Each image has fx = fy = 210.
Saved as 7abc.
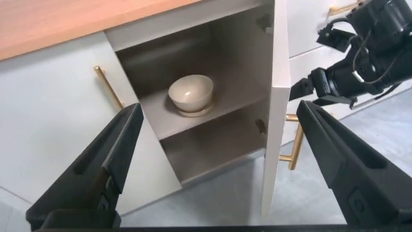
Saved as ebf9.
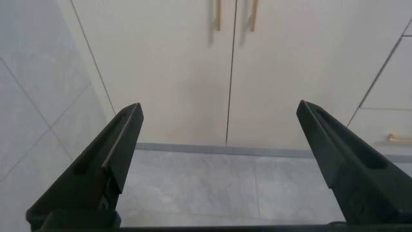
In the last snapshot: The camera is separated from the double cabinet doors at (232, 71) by 0.59 m.
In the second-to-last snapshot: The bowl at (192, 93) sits 0.72 m from the camera.
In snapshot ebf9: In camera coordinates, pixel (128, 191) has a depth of 0.77 m.
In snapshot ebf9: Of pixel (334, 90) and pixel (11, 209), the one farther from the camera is pixel (334, 90).
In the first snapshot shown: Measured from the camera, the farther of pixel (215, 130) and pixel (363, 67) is pixel (215, 130).
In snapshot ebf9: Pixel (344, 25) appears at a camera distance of 0.50 m.
